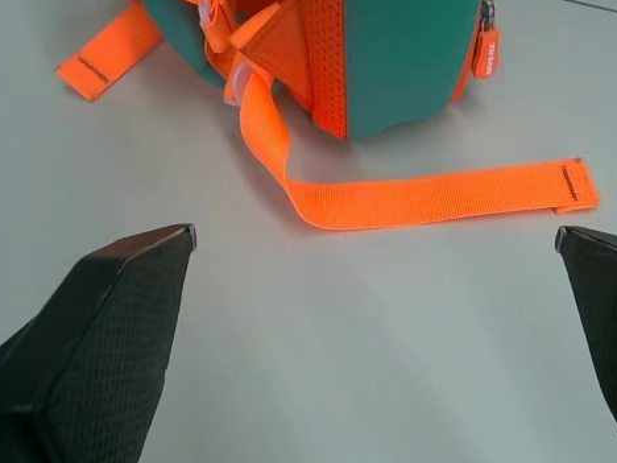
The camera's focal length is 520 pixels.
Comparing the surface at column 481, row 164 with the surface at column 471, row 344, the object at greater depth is the surface at column 481, row 164.
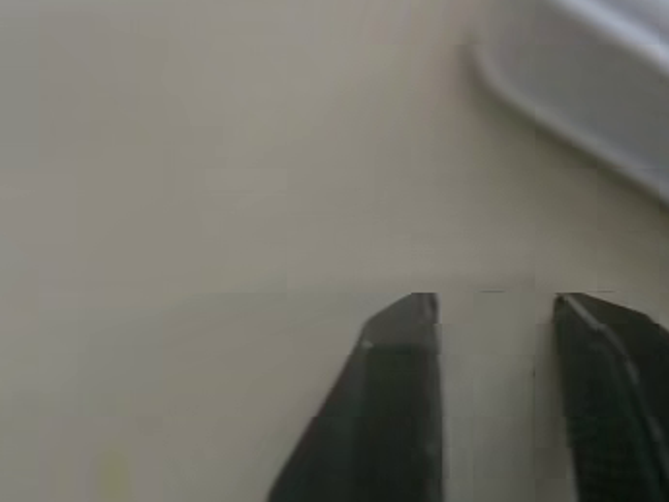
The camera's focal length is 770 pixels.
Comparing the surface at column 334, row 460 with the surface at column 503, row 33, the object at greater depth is the surface at column 503, row 33.
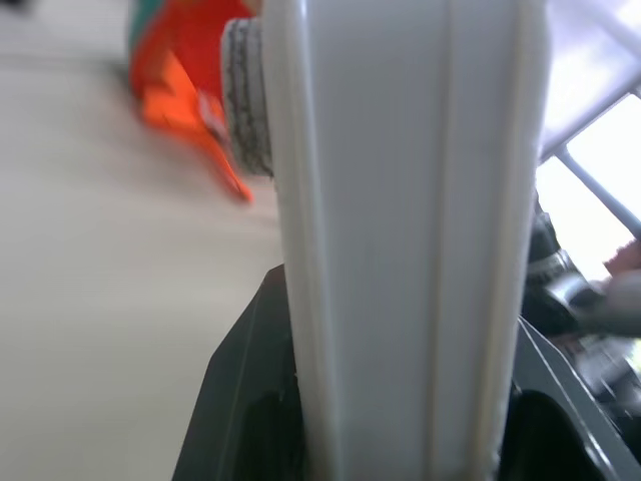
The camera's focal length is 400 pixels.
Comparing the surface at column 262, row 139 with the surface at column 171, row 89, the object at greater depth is the surface at column 171, row 89.
